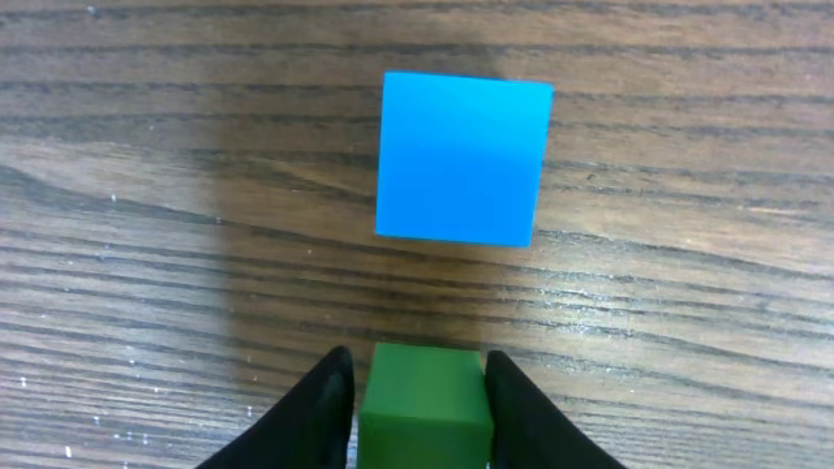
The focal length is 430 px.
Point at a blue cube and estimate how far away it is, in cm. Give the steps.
Position in the image: (464, 124)
Edges: (455, 241), (469, 78)
Apparent span = √((469 − 455)² + (241 − 78)²) = 164 px
Actual span ≈ 2.6 cm
Depth = focal length × actual span / apparent span = 430 × 2.6 / 164 = 6.8 cm
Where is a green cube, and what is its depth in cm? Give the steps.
Position in the image: (424, 414)
Edges: (361, 406), (488, 406)
Apparent span = 488 − 361 = 127 px
Actual span ≈ 2.3 cm
Depth = focal length × actual span / apparent span = 430 × 2.3 / 127 = 7.8 cm
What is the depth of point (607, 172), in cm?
9.6
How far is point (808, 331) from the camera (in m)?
0.105
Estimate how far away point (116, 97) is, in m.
0.095
